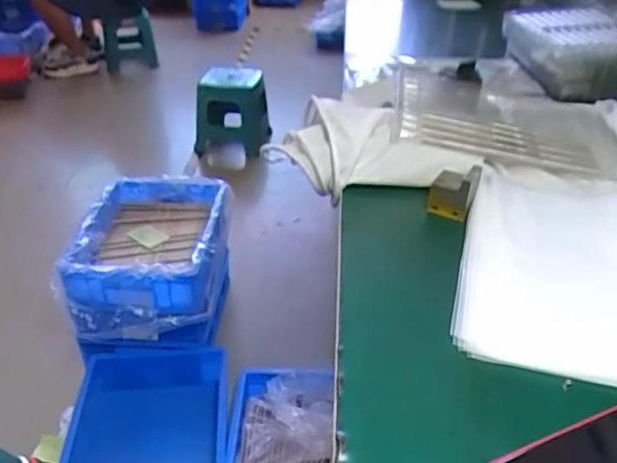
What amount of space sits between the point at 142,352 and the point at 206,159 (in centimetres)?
86.3

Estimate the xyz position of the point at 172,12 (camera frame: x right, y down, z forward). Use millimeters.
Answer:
(-484, -775, 2140)

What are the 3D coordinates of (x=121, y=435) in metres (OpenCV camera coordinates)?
(-0.414, 0.453, 1.341)

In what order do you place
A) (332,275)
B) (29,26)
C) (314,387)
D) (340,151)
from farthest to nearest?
(29,26) → (332,275) → (314,387) → (340,151)

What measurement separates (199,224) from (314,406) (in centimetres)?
48.3

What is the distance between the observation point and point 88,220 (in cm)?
127.1

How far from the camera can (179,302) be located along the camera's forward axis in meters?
1.219

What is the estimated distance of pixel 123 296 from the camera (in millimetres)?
1207

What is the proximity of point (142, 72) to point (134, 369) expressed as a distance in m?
1.336

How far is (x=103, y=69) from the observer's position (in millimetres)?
2256

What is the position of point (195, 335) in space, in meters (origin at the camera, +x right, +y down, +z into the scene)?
(-0.240, 0.220, 1.282)

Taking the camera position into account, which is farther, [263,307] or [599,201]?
[263,307]

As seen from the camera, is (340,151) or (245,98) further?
(245,98)

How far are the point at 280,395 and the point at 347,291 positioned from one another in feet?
1.600

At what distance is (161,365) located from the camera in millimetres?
1315

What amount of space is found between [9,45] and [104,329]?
4.479 ft

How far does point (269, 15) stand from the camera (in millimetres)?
2115

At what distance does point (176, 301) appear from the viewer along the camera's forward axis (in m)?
1.219

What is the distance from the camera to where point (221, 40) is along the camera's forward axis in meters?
2.222

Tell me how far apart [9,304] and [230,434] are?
83.0 cm

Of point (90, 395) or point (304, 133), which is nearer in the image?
point (304, 133)

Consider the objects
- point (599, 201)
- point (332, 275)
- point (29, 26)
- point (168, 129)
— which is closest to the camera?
point (599, 201)

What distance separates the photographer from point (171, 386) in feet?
4.338
